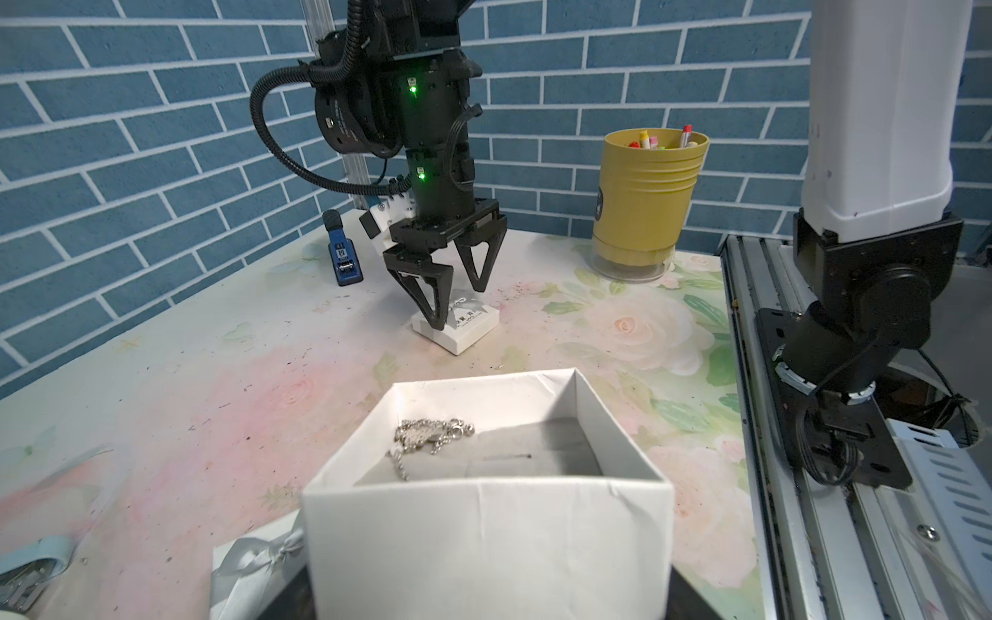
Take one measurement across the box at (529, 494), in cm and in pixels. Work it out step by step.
Actual size ≈ 6.6 cm
Opposite edges: (301, 494), (673, 494)
Apparent size = 673 - 301 = 372 px
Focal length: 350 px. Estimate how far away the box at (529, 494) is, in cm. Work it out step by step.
Depth = focal length · actual size / apparent size = 350 · 6.6 / 372 = 6.2 cm
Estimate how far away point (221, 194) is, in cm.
54.4
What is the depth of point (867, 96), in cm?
19.7
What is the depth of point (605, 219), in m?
0.453
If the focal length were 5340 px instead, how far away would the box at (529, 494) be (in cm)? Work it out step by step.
Depth = focal length · actual size / apparent size = 5340 · 6.6 / 372 = 94.7 cm
